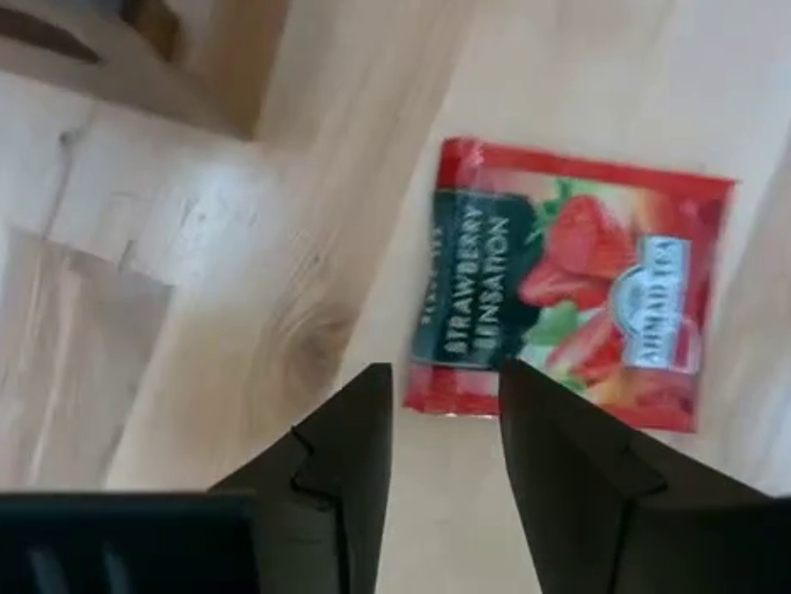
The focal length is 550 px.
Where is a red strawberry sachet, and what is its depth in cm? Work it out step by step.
Position in the image: (575, 239)
Opposite edges: (432, 272), (704, 316)
Apparent span = sqrt((704 - 432)^2 + (316 - 272)^2) = 276 px
True span: about 7.1 cm
Distance from the camera = focal length * true span / apparent span = 550 * 7.1 / 276 = 14.1 cm
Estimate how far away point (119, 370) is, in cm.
13.1
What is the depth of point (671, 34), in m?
0.14
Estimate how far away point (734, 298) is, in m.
0.14
